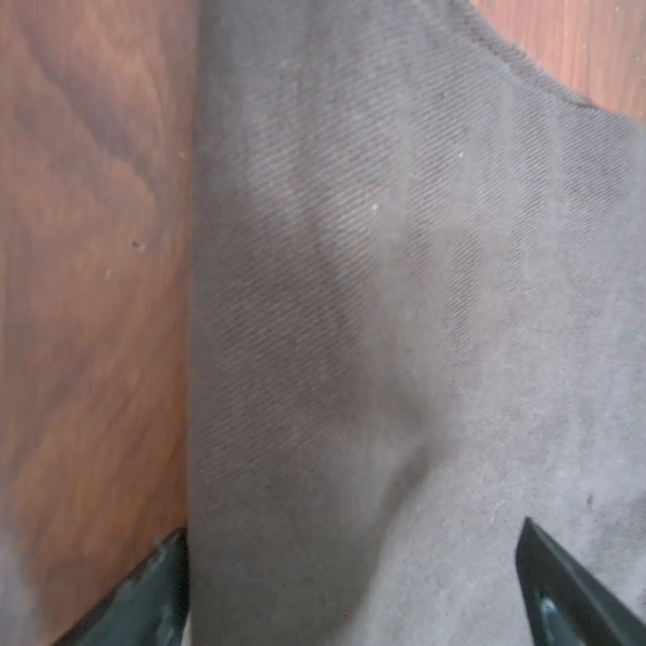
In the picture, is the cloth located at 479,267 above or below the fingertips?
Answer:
Above.
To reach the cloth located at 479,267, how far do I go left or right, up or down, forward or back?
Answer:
Right by 4 cm; up by 5 cm; forward by 5 cm.
